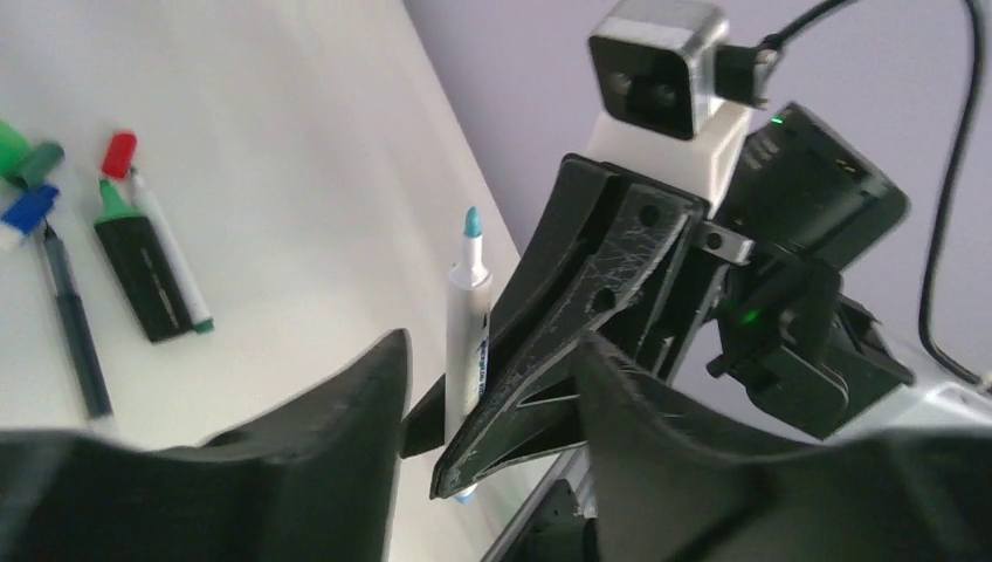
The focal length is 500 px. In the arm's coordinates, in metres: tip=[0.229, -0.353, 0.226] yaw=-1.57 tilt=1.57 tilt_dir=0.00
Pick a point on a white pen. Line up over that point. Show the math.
White pen: pixel (466, 350)
Spot straight below the gripper: (485, 346)
Gap right in the picture ≈ -0.005 m
Gap up in the picture ≈ -0.003 m
Picture right, in the arm's axes = (cos(yaw), sin(yaw)) = (cos(-1.57), sin(-1.57)) = (0.001, -1.000)
Picture up, in the arm's axes = (-sin(yaw), cos(yaw)) = (1.000, 0.001)
Move = gap right × picture right + gap up × picture up = -0.005 × (0.001, -1.000) + (-0.003) × (1.000, 0.001) = (-0.003, 0.005) m
Target = tip + move = (0.229, -0.353) + (-0.003, 0.005) = (0.226, -0.348) m
Distance to move = √((-0.003)² + 0.005²) = 0.006 m
Lined up before moving (within 0.02 m)? 0.006 < 0.02, so yes
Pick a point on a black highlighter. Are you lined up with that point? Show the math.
Black highlighter: pixel (129, 240)
Spot straight below the gripper: (485, 346)
Gap right in the picture ≈ -0.065 m
Gap up in the picture ≈ 0.114 m
Picture right, in the arm's axes = (cos(yaw), sin(yaw)) = (cos(-1.57), sin(-1.57)) = (0.001, -1.000)
Picture up, in the arm's axes = (-sin(yaw), cos(yaw)) = (1.000, 0.001)
Move = gap right × picture right + gap up × picture up = -0.065 × (0.001, -1.000) + 0.114 × (1.000, 0.001) = (0.114, 0.065) m
Target = tip + move = (0.229, -0.353) + (0.114, 0.065) = (0.343, -0.288) m
Distance to move = √(0.114² + 0.065²) = 0.131 m
Lined up (within 0.02 m)? 0.131 ≥ 0.02, so no
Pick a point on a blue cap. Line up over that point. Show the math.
Blue cap: pixel (29, 210)
Spot straight below the gripper: (485, 346)
Gap right in the picture ≈ -0.106 m
Gap up in the picture ≈ 0.106 m
Picture right, in the arm's axes = (cos(yaw), sin(yaw)) = (cos(-1.57), sin(-1.57)) = (0.001, -1.000)
Picture up, in the arm's axes = (-sin(yaw), cos(yaw)) = (1.000, 0.001)
Move = gap right × picture right + gap up × picture up = -0.106 × (0.001, -1.000) + 0.106 × (1.000, 0.001) = (0.106, 0.106) m
Target = tip + move = (0.229, -0.353) + (0.106, 0.106) = (0.335, -0.247) m
Distance to move = √(0.106² + 0.106²) = 0.150 m
Lined up before moving (within 0.02 m)? 0.150 ≥ 0.02, so no
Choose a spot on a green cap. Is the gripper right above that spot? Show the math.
Green cap: pixel (118, 210)
Spot straight below the gripper: (485, 346)
Gap right in the picture ≈ -0.077 m
Gap up in the picture ≈ 0.130 m
Picture right, in the arm's axes = (cos(yaw), sin(yaw)) = (cos(-1.57), sin(-1.57)) = (0.001, -1.000)
Picture up, in the arm's axes = (-sin(yaw), cos(yaw)) = (1.000, 0.001)
Move = gap right × picture right + gap up × picture up = -0.077 × (0.001, -1.000) + 0.130 × (1.000, 0.001) = (0.130, 0.077) m
Target = tip + move = (0.229, -0.353) + (0.130, 0.077) = (0.359, -0.276) m
Distance to move = √(0.130² + 0.077²) = 0.151 m
Lined up (within 0.02 m)? 0.151 ≥ 0.02, so no
